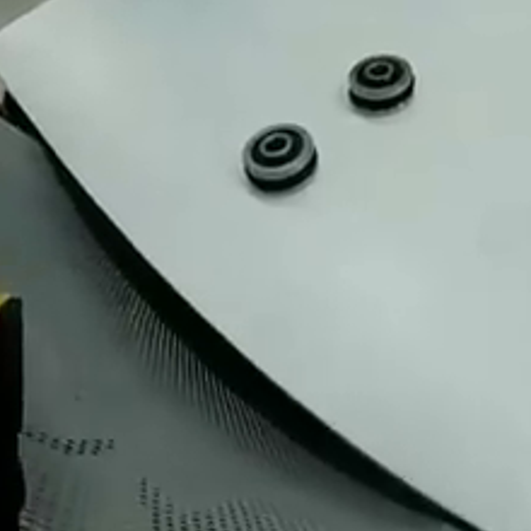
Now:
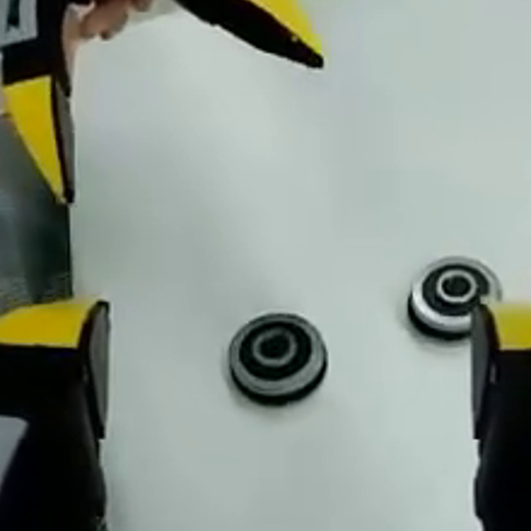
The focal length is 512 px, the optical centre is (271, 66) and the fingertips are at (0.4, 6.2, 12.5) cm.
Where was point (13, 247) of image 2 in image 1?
[23, 187]
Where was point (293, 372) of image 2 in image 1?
[291, 159]
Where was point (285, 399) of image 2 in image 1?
[296, 177]
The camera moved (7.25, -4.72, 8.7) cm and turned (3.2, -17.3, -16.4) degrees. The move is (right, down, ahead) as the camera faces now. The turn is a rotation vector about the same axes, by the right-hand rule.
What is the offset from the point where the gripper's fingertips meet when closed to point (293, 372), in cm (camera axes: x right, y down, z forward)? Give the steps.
Same point in image 1: (291, 159)
Lens distortion: too large to triangulate
Depth: about 18.4 cm
Right of the camera: about 0.9 cm
Down from the camera: about 12.7 cm
Offset = (right, down, depth) - fingertips = (0.9, 12.7, 18.4) - (0.4, 6.2, 12.5) = (0.5, 6.5, 5.9) cm
Would closing now pinch that exact spot? no
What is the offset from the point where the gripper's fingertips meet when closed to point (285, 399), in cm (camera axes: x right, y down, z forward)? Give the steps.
Same point in image 1: (296, 177)
Lens distortion: too large to triangulate
Depth: about 18.2 cm
Right of the camera: about 0.6 cm
Down from the camera: about 14.0 cm
Offset = (right, down, depth) - fingertips = (0.6, 14.0, 18.2) - (0.4, 6.2, 12.5) = (0.2, 7.8, 5.7) cm
Would closing now pinch that exact spot? no
